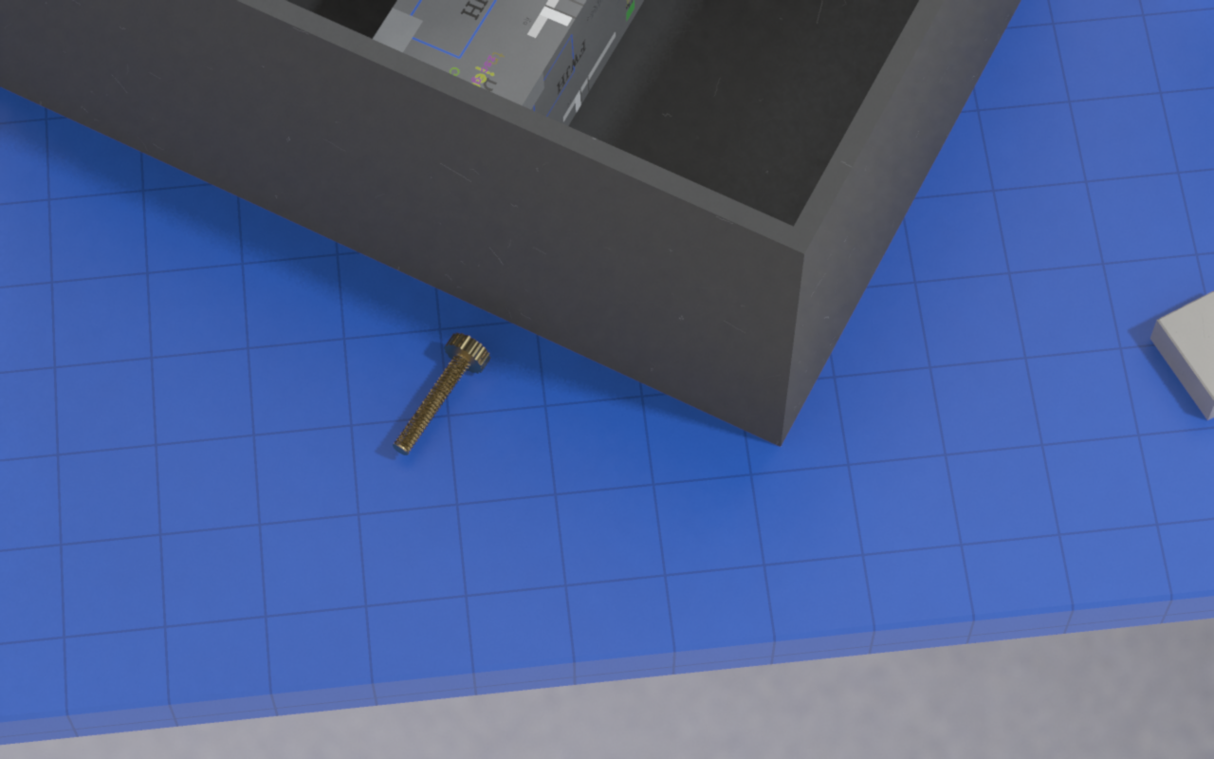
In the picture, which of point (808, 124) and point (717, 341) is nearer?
point (717, 341)

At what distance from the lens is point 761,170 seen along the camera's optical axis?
1.32m

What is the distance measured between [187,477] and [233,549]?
3.9 cm

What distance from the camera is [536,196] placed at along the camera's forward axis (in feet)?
3.86

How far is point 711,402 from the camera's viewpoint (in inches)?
49.61

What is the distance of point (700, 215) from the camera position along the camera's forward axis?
1.13m

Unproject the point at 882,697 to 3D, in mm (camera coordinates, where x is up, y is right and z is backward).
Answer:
(-227, 197, -2158)

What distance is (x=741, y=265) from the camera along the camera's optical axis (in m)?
1.14

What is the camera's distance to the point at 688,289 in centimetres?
118.2

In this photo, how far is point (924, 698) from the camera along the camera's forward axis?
2.16m

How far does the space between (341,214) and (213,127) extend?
0.213 feet

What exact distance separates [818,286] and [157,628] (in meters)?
0.30

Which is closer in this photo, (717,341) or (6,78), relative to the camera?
(717,341)

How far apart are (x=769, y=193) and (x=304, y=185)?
20.2 centimetres

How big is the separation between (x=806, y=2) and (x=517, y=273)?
211mm

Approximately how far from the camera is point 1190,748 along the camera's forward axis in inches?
84.32

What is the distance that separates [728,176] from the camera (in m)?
1.32

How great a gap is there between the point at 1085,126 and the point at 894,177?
136 mm

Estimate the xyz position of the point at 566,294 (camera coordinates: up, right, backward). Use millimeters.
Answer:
(35, -17, -1239)

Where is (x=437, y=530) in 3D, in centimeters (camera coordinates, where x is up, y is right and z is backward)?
(-6.2, -7.0, -124.8)

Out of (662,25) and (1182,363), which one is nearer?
(1182,363)
